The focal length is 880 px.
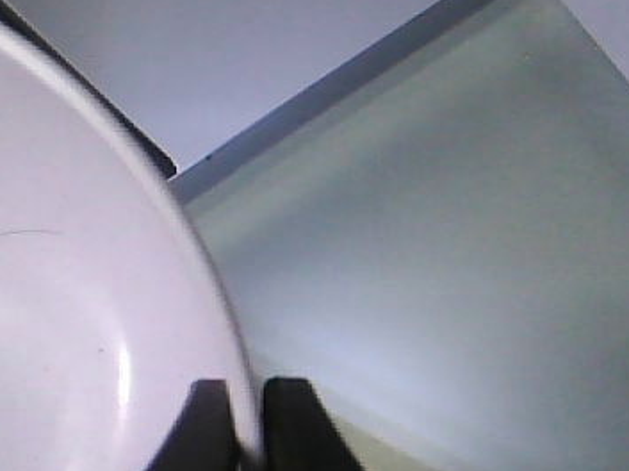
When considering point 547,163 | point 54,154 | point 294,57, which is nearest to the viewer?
point 54,154

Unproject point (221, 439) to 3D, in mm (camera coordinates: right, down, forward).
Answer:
(-10, 22, 97)

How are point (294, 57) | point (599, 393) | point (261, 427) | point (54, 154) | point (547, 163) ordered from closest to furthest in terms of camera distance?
point (261, 427) → point (54, 154) → point (294, 57) → point (599, 393) → point (547, 163)

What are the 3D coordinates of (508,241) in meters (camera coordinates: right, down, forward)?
(0.242, 0.008, 1.130)

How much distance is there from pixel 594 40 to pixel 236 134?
1.407 ft

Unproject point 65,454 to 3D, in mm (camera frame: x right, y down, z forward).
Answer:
(-43, 38, 152)

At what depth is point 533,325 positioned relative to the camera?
1.094m

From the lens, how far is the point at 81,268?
14.6cm

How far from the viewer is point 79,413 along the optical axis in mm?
152

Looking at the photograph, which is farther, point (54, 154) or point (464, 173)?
point (464, 173)

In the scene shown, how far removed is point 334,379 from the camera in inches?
44.22

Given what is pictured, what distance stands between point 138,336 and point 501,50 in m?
1.114

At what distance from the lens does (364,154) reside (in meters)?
1.192

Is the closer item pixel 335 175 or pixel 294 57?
pixel 294 57

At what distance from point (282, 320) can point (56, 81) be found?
106.2 centimetres

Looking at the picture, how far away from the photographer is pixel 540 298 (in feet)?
3.615

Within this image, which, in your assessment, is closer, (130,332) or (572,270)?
(130,332)

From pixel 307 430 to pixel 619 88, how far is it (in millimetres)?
1084

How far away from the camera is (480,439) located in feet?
3.505

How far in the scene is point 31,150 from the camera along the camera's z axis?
13.3 centimetres

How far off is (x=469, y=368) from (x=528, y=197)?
0.755 ft

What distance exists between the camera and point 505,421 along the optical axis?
42.10 inches

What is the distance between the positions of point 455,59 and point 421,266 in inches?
11.05
